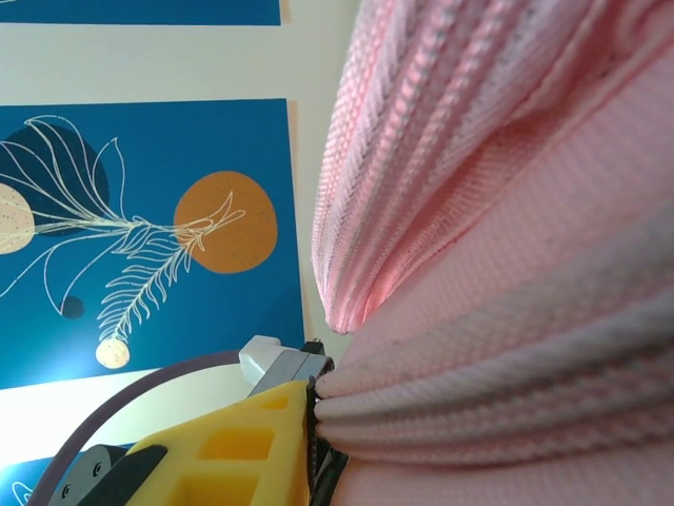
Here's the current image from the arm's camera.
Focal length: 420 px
i need the depth for pixel 314,306
A rough figure will do. Spell it out.
Seventy centimetres
Quick one: depth of pixel 136,281? A rough figure will do. Spell it out.
Sixty-three centimetres
For this image, determine the depth of pixel 275,460. A rough figure will do. Spell it out.
Six centimetres
How far is pixel 275,460 to pixel 166,39? A rough figure will do. Spell it out.
Sixty-eight centimetres
